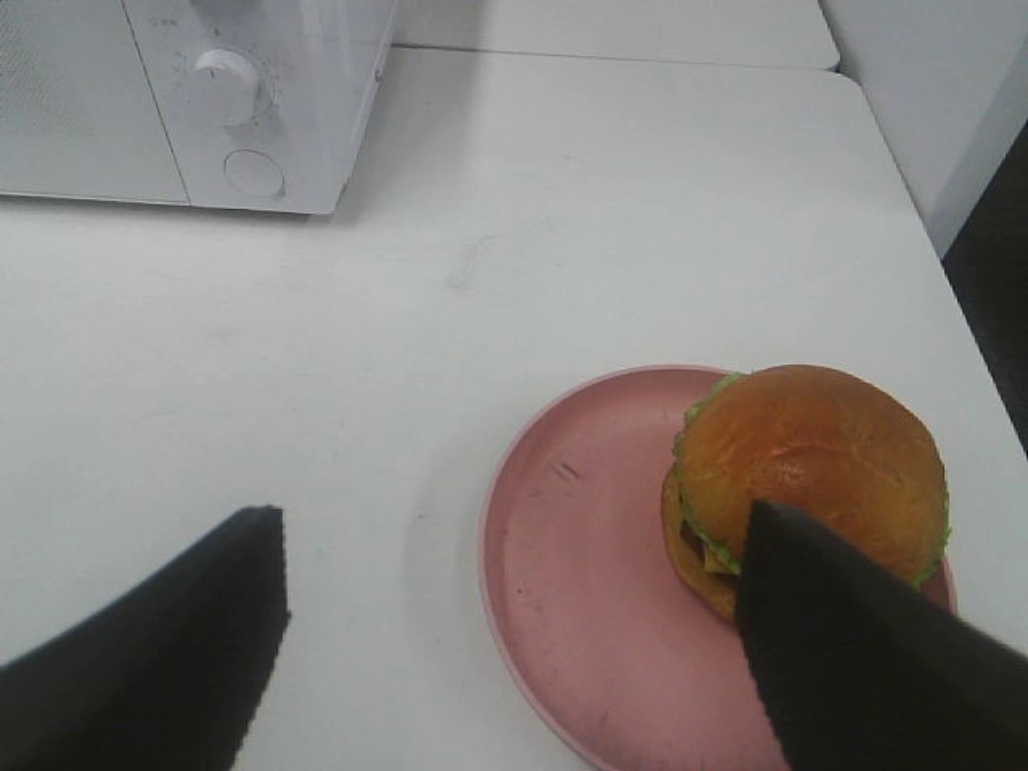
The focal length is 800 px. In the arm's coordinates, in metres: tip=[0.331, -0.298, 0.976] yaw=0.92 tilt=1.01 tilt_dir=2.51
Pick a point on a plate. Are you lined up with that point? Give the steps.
Plate: at (564, 545)
Where the gripper would land, going straight down: below the image
Error right in the image ≈ 0.026 m
Error up in the image ≈ 0.113 m
Image right, in the arm's axes = (cos(yaw), sin(yaw)) = (cos(0.92), sin(0.92)) = (0.606, 0.796)
Image up, in the arm's axes = (-sin(yaw), cos(yaw)) = (-0.796, 0.606)
Move = error right · image right + error up · image up = 0.026 · (0.606, 0.796) + 0.113 · (-0.796, 0.606) = (-0.074, 0.089) m
Target = tip + move = (0.331, -0.298) + (-0.074, 0.089) = (0.257, -0.209) m
Distance to move = √((-0.074)² + 0.089²) = 0.116 m
Lined up (within 0.02 m)? 0.116 ≥ 0.02, so no
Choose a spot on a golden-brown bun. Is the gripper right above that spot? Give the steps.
Golden-brown bun: at (811, 450)
Where the gripper would land, going straight down: below the image
Error right in the image ≈ 0.110 m
Error up in the image ≈ 0.101 m
Image right, in the arm's axes = (cos(yaw), sin(yaw)) = (cos(0.92), sin(0.92)) = (0.606, 0.796)
Image up, in the arm's axes = (-sin(yaw), cos(yaw)) = (-0.796, 0.606)
Move = error right · image right + error up · image up = 0.110 · (0.606, 0.796) + 0.101 · (-0.796, 0.606) = (-0.014, 0.149) m
Target = tip + move = (0.331, -0.298) + (-0.014, 0.149) = (0.317, -0.149) m
Distance to move = √((-0.014)² + 0.149²) = 0.150 m
Lined up (within 0.02 m)? 0.150 ≥ 0.02, so no
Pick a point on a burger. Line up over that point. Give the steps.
Burger: at (803, 481)
Where the gripper would land, going straight down: below the image
Error right in the image ≈ 0.106 m
Error up in the image ≈ 0.091 m
Image right, in the arm's axes = (cos(yaw), sin(yaw)) = (cos(0.92), sin(0.92)) = (0.606, 0.796)
Image up, in the arm's axes = (-sin(yaw), cos(yaw)) = (-0.796, 0.606)
Move = error right · image right + error up · image up = 0.106 · (0.606, 0.796) + 0.091 · (-0.796, 0.606) = (-0.008, 0.140) m
Target = tip + move = (0.331, -0.298) + (-0.008, 0.140) = (0.323, -0.158) m
Distance to move = √((-0.008)² + 0.140²) = 0.140 m
Lined up to begin with (within 0.02 m)? 0.140 ≥ 0.02, so no
